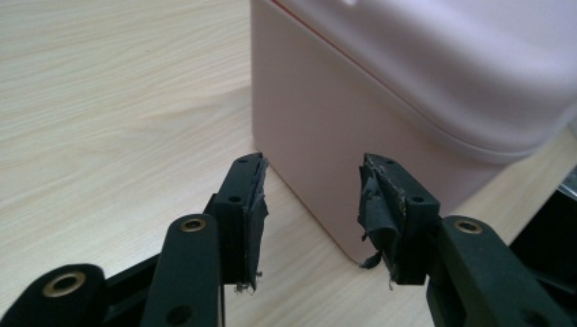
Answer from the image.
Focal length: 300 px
(1) Estimate how far the point at 486,126 lies from the point at 517,156 in the physical scene. [millimeters]
Solution: About 17 mm, straight-line.
(2) Please estimate how far the point at 384,105 lies from the point at 255,106. [millimeters]
Solution: I'd say 117 mm.
(3) Is the point at 255,106 nearer to the camera than the point at 517,156, or the other way round?
Solution: The point at 517,156 is nearer the lens.
(4) How far off is the point at 328,314 from the point at 246,247 (millimeters)?
Solution: Estimated: 126 mm.
(5) Along the optical axis, what's the offset from the point at 486,126 to the point at 328,314 (millimeters)?
Solution: Roughly 85 mm.
(6) How far off is the point at 246,247 from whoever took this picture (millimeters)?
Solution: Maybe 76 mm.
(7) Determine whether the point at 384,105 is positioned farther from the camera than the point at 298,147. Write 1 for yes and 0 for no.
Solution: 0
